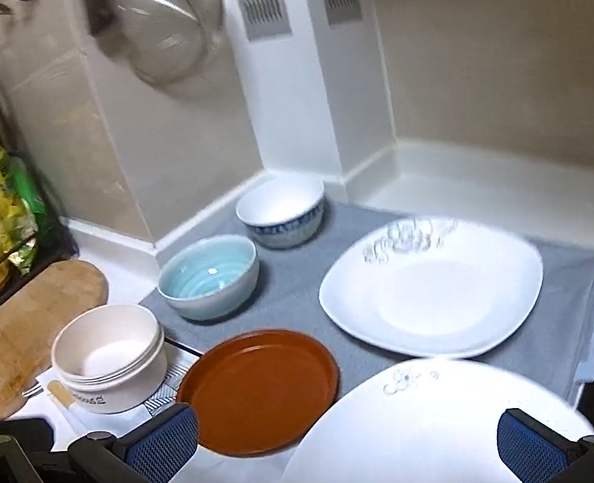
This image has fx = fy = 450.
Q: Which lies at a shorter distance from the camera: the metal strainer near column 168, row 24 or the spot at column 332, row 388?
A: spot at column 332, row 388
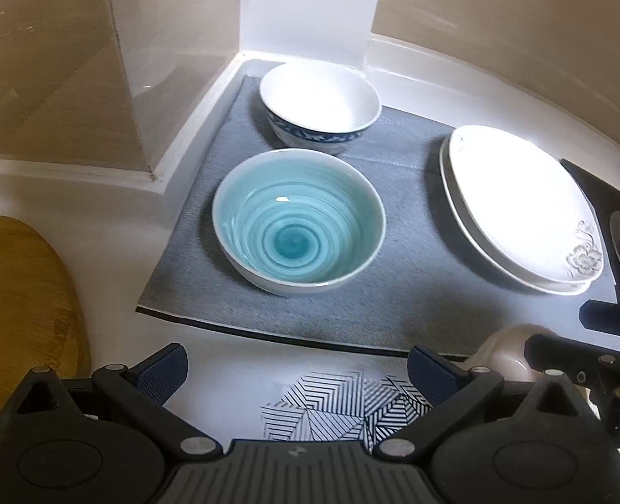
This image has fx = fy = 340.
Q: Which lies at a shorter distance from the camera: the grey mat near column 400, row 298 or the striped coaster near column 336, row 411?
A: striped coaster
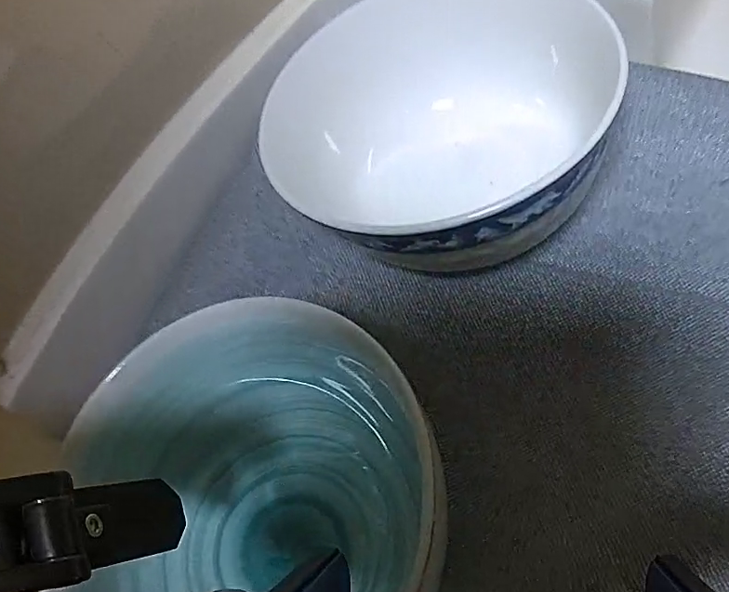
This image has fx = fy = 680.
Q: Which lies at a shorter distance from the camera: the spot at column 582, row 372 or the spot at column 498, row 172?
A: spot at column 582, row 372
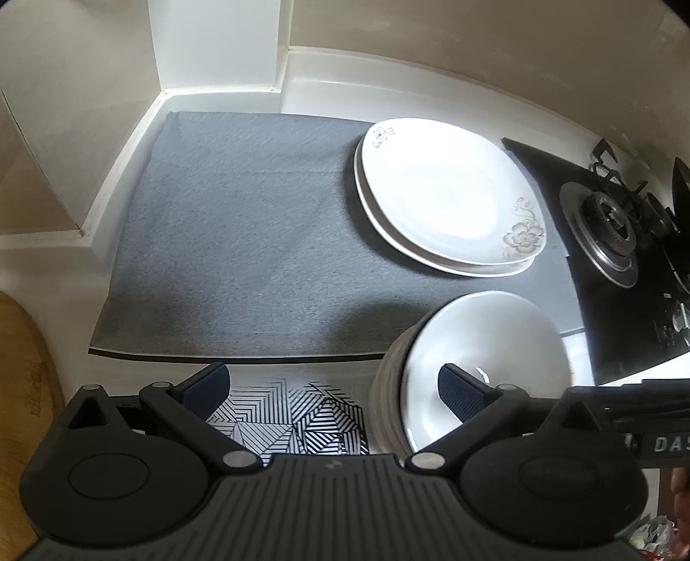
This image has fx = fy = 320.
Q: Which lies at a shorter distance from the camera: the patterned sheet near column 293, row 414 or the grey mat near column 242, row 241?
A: patterned sheet
